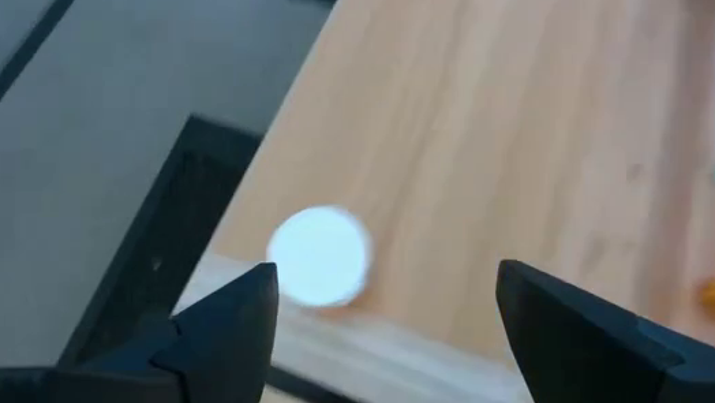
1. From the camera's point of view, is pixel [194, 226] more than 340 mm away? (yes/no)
Yes
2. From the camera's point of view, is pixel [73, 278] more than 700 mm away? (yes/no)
Yes
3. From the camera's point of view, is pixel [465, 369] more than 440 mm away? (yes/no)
No
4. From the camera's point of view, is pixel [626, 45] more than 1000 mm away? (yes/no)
No
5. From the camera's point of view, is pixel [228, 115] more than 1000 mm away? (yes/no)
Yes
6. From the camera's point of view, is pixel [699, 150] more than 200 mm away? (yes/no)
Yes
